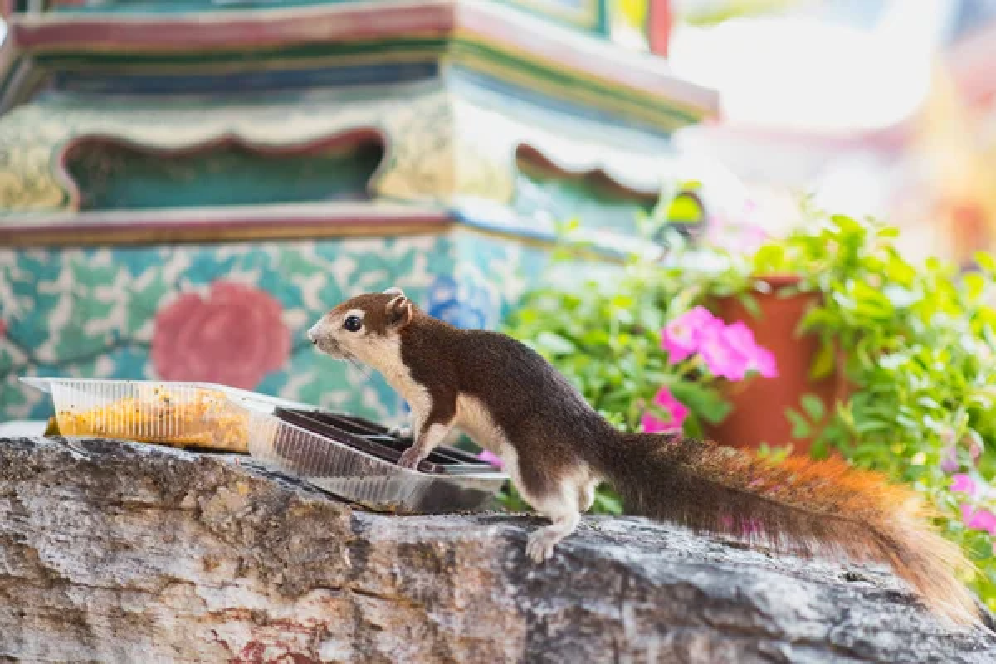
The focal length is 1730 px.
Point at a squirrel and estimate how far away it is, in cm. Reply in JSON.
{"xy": [631, 462], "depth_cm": 100.4}
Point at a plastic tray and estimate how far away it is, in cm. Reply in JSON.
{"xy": [155, 412], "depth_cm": 106.0}
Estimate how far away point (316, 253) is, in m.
1.36
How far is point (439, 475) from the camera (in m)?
1.05
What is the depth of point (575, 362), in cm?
131.6
